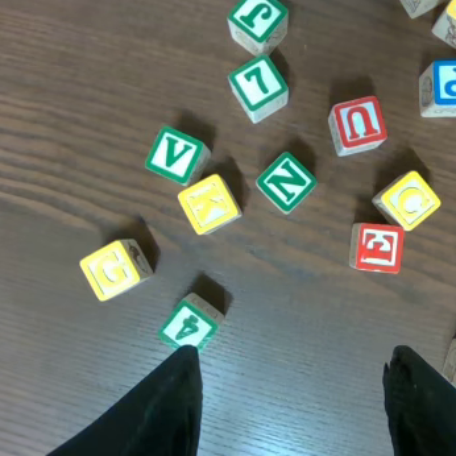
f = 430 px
Which side of the image would the red-edged block near (356, 119) move toward on its way to the cube near (256, 81), the left or the right? -> left
Compared to the cube near (256, 81), does the wooden block near (116, 266) lie to the left or the right in this wrist-camera image? -> left
With the gripper camera view in mind, would the wooden block near (116, 266) be narrower than 0.02 m? Reply YES or NO. -> NO
